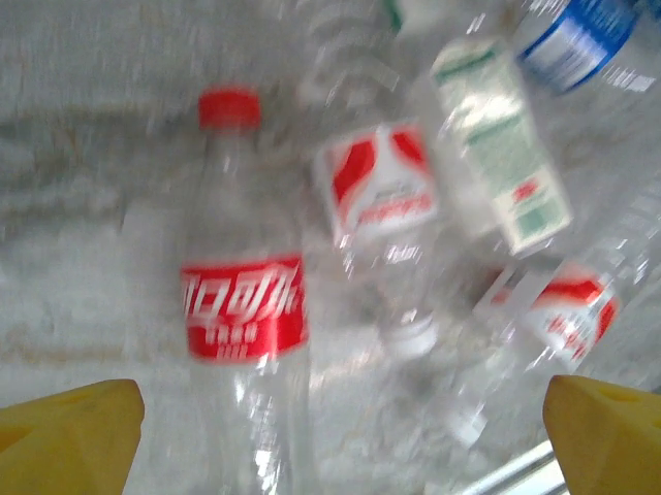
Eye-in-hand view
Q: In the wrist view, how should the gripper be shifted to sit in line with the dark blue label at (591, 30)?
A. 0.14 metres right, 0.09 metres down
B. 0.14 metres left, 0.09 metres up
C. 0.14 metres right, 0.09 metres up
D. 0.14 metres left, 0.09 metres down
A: C. 0.14 metres right, 0.09 metres up
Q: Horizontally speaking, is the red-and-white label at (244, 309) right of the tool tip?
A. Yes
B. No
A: B. No
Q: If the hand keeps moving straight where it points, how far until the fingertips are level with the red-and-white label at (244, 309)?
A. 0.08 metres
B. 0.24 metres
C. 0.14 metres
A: A. 0.08 metres
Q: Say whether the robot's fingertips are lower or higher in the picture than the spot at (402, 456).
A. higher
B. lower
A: A. higher
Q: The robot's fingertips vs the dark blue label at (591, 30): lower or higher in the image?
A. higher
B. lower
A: B. lower
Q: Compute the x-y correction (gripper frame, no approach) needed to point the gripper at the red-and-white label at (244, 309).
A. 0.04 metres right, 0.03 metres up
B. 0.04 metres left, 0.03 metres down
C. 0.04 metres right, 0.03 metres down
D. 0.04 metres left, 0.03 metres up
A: B. 0.04 metres left, 0.03 metres down
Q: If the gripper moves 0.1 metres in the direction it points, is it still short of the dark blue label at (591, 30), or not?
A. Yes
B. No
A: A. Yes
